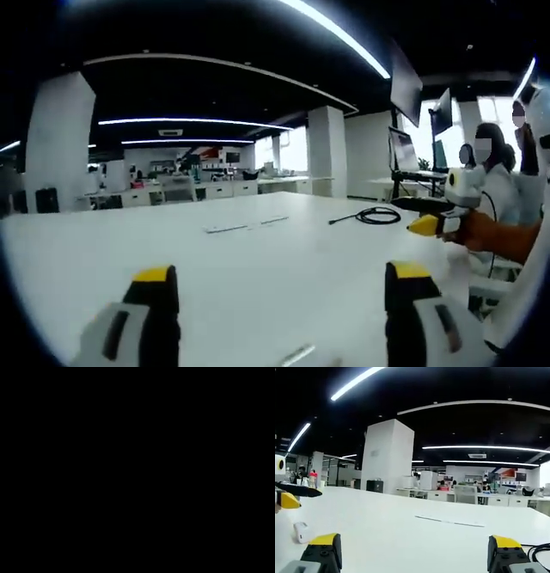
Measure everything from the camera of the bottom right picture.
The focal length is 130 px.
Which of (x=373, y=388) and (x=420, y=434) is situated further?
(x=420, y=434)

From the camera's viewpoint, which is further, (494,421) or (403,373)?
(494,421)

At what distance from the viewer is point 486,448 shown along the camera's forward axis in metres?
4.556

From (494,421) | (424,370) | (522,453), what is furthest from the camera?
(522,453)

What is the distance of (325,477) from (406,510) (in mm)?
6436

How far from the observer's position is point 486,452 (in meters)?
4.798

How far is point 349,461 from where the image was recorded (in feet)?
16.971

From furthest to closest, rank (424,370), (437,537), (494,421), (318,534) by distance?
(494,421), (424,370), (437,537), (318,534)

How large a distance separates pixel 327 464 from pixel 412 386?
213.86 inches

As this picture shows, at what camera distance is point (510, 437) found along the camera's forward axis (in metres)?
3.513

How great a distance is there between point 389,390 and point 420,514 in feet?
8.919

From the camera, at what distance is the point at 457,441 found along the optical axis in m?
4.723

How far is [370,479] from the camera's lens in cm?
341.3

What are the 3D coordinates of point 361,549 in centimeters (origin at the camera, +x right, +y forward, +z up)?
(-11.0, 22.9, -16.8)

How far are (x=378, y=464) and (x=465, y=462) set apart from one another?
3.501 m

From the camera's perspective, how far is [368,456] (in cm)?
358.5

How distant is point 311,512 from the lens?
0.395 m

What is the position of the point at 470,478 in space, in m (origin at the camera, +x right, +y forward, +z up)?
(2.375, 5.053, -0.345)

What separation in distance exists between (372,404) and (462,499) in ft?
9.694

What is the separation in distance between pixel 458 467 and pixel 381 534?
5429mm

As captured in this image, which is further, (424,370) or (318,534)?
(424,370)

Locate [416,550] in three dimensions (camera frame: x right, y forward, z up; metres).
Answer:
(0.009, 0.251, -0.178)

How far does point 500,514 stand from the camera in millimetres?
565
